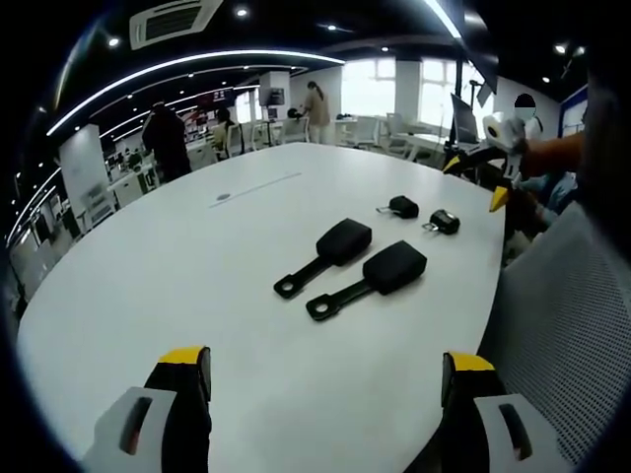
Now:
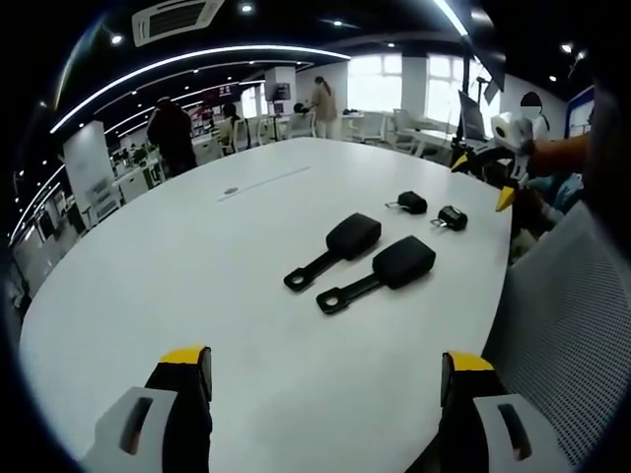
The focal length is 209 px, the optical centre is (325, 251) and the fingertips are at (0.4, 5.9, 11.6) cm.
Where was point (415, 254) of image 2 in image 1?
[406, 259]
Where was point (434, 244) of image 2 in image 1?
[425, 249]
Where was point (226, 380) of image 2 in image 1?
[221, 382]
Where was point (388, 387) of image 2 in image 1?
[380, 392]
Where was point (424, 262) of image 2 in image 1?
[415, 267]
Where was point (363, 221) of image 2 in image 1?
[353, 226]
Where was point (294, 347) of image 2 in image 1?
[285, 352]
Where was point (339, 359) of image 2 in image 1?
[329, 364]
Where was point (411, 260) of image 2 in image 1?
[401, 265]
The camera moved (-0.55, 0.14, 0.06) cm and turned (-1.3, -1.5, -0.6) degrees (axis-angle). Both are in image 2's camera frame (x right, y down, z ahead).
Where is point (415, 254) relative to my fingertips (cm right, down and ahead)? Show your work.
Match in image 1: (406, 259)
Lens distortion: small
Corrected for the turn = (406, 259) rotated by (1.3, 1.5, 0.6) degrees = (412, 255)
Shift in x = 412 − 415 = -3 px, too small to triangulate
Estimated depth ≈ 23.9 cm
Right of the camera ≈ 11.0 cm
Down from the camera ≈ 0.4 cm
From the fingertips = (right, down, depth) − fingertips = (11.0, 0.4, 23.9) − (0.4, 5.9, 11.6) = (10.6, -5.5, 12.3) cm
Would the fingertips close on that exact spot? no
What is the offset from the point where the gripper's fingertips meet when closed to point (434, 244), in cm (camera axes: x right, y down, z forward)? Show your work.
Match in image 1: (425, 249)
Lens distortion: small
Corrected for the turn = (425, 249) rotated by (1.3, 1.5, 0.6) degrees = (432, 245)
Shift in x = 432 − 434 = -2 px, too small to triangulate
Estimated depth ≈ 29.8 cm
Right of the camera ≈ 17.2 cm
Down from the camera ≈ -1.0 cm
From the fingertips = (right, down, depth) − fingertips = (17.2, -1.0, 29.8) − (0.4, 5.9, 11.6) = (16.8, -6.9, 18.2) cm
Would the fingertips close on that exact spot? no
